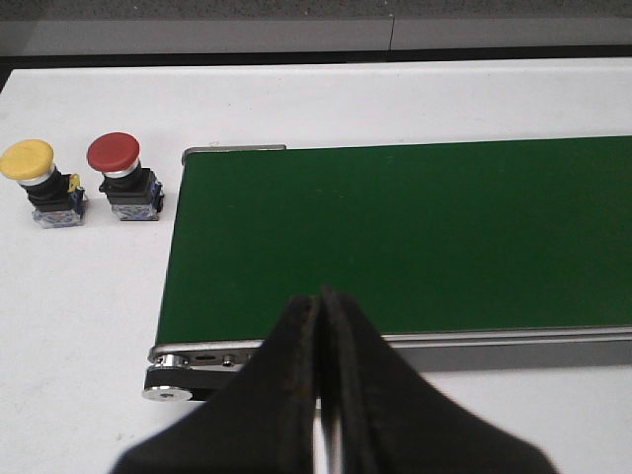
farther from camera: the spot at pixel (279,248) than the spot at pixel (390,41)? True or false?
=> False
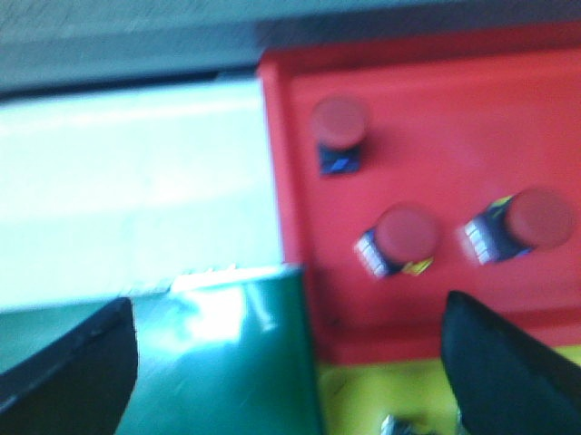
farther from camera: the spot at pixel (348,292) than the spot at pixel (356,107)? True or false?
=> True
